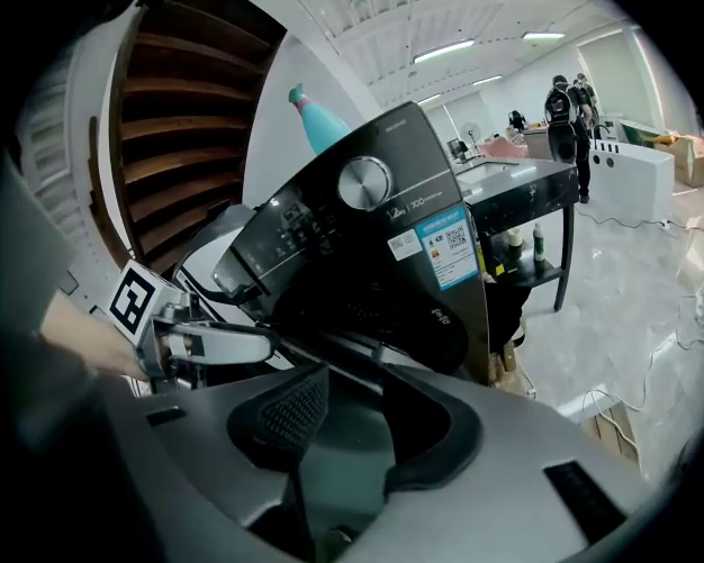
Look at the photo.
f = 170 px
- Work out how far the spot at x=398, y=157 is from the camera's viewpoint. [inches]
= 6.6
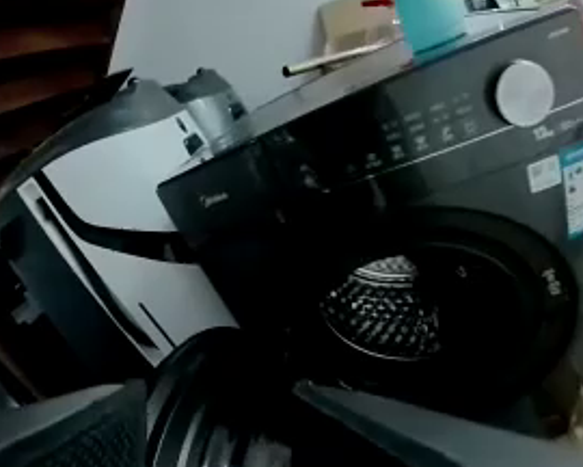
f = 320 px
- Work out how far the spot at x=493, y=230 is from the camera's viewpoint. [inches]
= 15.3
